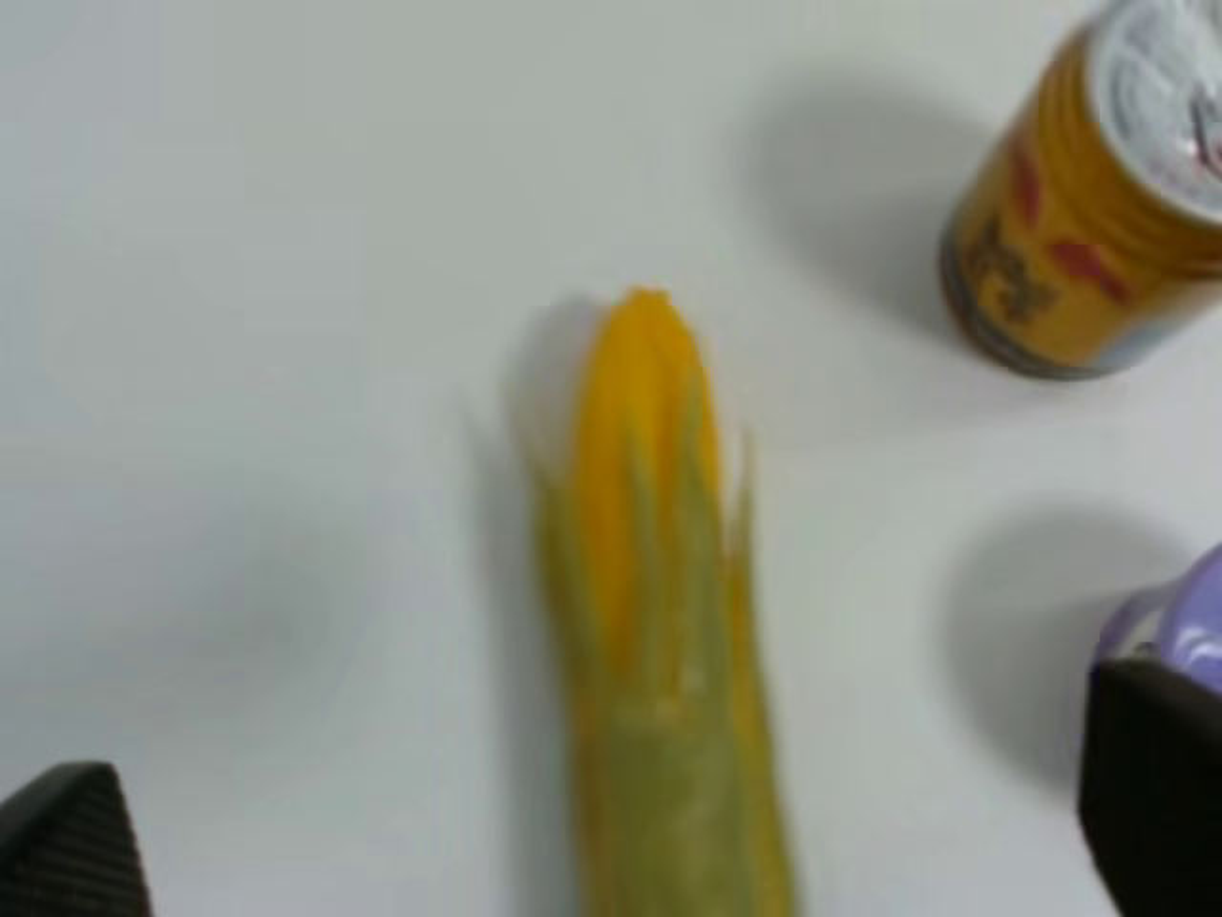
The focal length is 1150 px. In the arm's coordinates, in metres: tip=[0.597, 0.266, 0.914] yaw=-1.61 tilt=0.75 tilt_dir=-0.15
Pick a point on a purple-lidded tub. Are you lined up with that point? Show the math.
Purple-lidded tub: at (1169, 621)
Going straight down, the gripper lands at: (577, 812)
Gap right in the picture ≈ 0.105 m
Gap up in the picture ≈ 0.030 m
Picture right, in the arm's axes = (cos(yaw), sin(yaw)) = (cos(-1.61), sin(-1.61)) = (-0.039, -0.999)
Picture up, in the arm's axes = (-sin(yaw), cos(yaw)) = (0.999, -0.039)
Move = gap right × picture right + gap up × picture up = 0.105 × (-0.039, -0.999) + 0.030 × (0.999, -0.039) = (0.026, -0.106) m
New position = tip + move = (0.597, 0.266) + (0.026, -0.106) = (0.623, 0.160) m
Distance to move = √(0.026² + (-0.106)²) = 0.109 m
Lined up (within 0.02 m)? 0.109 ≥ 0.02, so no
